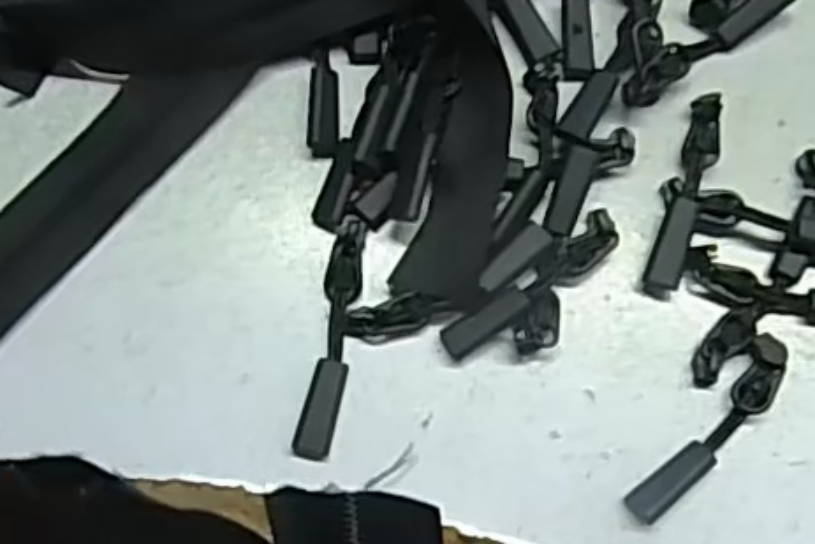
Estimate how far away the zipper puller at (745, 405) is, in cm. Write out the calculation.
Endpoints: (772, 336), (646, 525)
Physical size ≈ 5.7 cm
Size in pixels = sqrt((772 - 646)^2 + (525 - 336)^2) = 227 px
Focal length ≈ 990 px
Distance from the camera = focal length * physical size / size in pixels = 990 * 5.7 / 227 = 24.9 cm
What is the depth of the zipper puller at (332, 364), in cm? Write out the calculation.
Endpoints: (357, 218), (309, 460)
Physical size ≈ 6.3 cm
Size in pixels = sqrt((357 - 309)^2 + (460 - 218)^2) = 247 px
Distance from the camera = focal length * physical size / size in pixels = 990 * 6.3 / 247 = 25.3 cm
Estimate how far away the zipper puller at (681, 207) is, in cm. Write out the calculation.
Endpoints: (714, 93), (652, 295)
Physical size ≈ 5.6 cm
Size in pixels = sqrt((714 - 652)^2 + (295 - 93)^2) = 211 px
Distance from the camera = focal length * physical size / size in pixels = 990 * 5.6 / 211 = 26.3 cm
